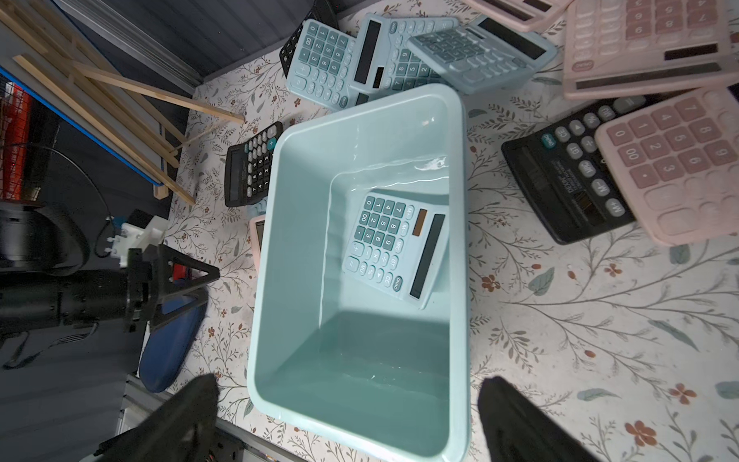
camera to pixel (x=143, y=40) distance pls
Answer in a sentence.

In camera coordinates, pixel (x=143, y=40) has a depth of 63.4 cm.

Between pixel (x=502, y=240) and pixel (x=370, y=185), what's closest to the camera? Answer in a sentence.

When pixel (x=502, y=240) and pixel (x=370, y=185) are compared by distance to the camera, the closer is pixel (x=502, y=240).

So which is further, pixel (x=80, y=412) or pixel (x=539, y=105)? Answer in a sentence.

Of pixel (x=80, y=412) and pixel (x=539, y=105), the one farther from the camera is pixel (x=80, y=412).

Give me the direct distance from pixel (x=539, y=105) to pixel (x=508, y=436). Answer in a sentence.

The Euclidean distance from pixel (x=539, y=105) to pixel (x=508, y=436) measures 38.0 cm.

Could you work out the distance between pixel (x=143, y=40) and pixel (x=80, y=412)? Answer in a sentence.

The distance of pixel (x=143, y=40) from pixel (x=80, y=412) is about 79.1 cm.

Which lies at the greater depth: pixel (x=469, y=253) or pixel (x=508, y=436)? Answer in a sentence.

Out of pixel (x=469, y=253) and pixel (x=508, y=436), the one further from the camera is pixel (x=469, y=253).

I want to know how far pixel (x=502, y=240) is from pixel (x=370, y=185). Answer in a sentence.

The distance of pixel (x=502, y=240) from pixel (x=370, y=185) is about 18.9 cm.

